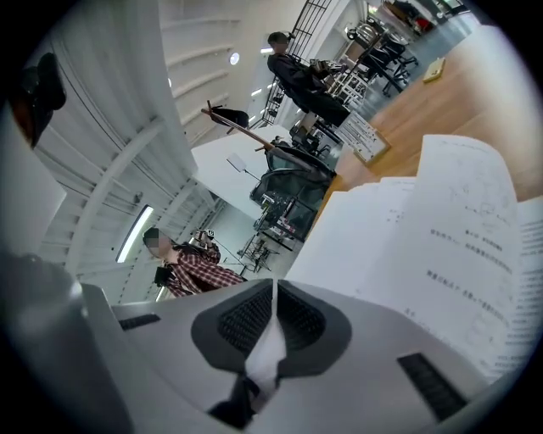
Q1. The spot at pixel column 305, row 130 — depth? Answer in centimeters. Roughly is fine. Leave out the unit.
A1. 294

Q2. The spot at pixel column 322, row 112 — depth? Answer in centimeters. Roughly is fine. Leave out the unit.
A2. 111

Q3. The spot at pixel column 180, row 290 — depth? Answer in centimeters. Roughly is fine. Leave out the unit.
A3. 73

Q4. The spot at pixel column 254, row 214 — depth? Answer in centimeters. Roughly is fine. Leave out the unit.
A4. 296

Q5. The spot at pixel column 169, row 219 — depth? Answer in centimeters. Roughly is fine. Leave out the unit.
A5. 268

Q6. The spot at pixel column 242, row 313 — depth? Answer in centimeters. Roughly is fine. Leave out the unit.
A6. 7

